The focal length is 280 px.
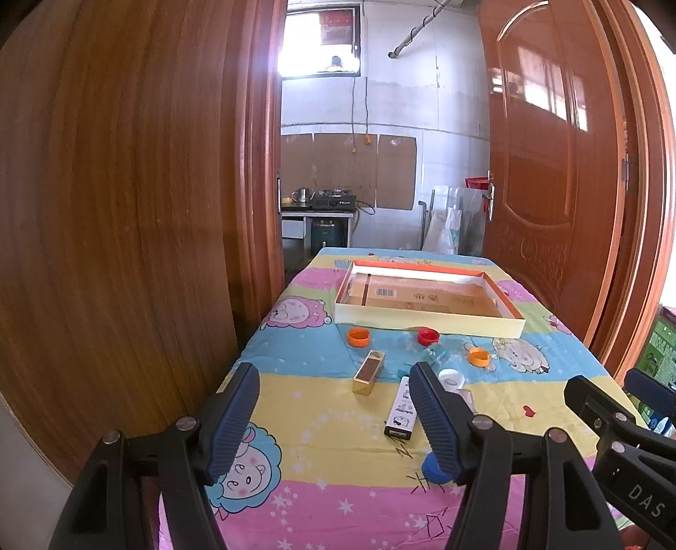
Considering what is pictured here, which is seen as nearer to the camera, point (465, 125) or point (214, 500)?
point (214, 500)

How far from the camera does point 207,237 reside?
0.284 m

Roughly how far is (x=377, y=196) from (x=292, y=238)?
843 millimetres

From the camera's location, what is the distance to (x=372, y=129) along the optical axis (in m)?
2.165

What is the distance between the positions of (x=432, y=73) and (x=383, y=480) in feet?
9.098

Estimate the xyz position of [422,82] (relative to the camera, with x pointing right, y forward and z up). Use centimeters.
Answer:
(74.6, 196.7, 172.8)

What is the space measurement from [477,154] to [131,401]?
2.701 meters

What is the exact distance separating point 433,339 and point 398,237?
6.880 feet

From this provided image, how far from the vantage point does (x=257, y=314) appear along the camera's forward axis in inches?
17.38

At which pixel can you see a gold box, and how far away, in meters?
(368, 371), 0.278 meters

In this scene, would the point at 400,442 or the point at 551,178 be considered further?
the point at 551,178

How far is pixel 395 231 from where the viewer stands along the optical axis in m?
2.371

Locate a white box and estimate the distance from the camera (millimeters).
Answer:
(402, 408), 233 millimeters

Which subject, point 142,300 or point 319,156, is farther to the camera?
point 319,156

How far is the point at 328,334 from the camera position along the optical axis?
37.5cm

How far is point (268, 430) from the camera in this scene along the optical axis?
0.699 feet

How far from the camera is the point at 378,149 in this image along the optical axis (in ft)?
7.267

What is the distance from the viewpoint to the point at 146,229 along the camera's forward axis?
0.183m

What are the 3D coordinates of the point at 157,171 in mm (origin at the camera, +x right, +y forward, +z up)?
(-150, 186, 90)

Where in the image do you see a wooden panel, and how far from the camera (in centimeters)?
(111, 204), 14.2 centimeters
